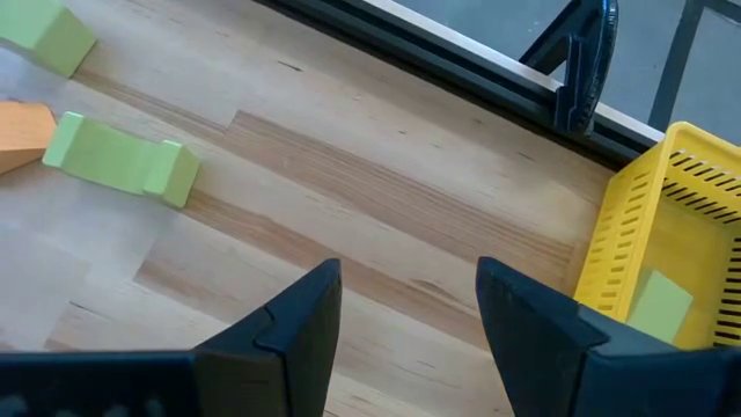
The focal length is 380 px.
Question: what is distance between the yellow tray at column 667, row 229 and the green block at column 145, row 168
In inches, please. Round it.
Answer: 13

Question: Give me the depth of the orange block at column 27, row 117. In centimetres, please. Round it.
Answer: 20

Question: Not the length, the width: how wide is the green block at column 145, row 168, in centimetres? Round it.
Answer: 3

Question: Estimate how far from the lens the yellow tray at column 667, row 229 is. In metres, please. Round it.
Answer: 0.24

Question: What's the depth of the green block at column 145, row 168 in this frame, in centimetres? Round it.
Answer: 20

